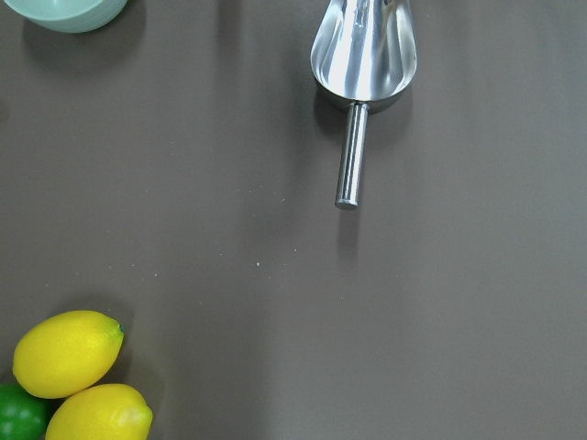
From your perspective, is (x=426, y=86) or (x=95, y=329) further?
(x=426, y=86)

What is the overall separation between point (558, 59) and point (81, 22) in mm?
465

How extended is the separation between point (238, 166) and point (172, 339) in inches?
6.87

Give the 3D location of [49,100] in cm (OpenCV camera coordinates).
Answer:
(-25.4, -12.3, 43.9)

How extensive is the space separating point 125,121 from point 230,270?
0.616 feet

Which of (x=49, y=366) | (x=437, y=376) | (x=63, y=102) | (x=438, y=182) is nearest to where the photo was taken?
(x=49, y=366)

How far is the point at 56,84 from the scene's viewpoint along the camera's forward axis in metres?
0.441

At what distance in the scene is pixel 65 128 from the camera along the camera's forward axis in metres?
0.432

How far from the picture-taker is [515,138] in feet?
1.327

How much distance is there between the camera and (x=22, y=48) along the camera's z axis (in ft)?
1.479

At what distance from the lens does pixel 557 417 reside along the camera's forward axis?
362 mm

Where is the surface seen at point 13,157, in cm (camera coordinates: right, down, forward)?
(-28.6, -6.3, 43.0)

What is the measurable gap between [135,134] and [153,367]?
0.227 metres

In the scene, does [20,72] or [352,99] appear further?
[20,72]

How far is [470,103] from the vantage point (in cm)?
41.3

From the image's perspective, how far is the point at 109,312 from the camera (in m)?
0.399

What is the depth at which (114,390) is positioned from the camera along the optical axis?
0.349m

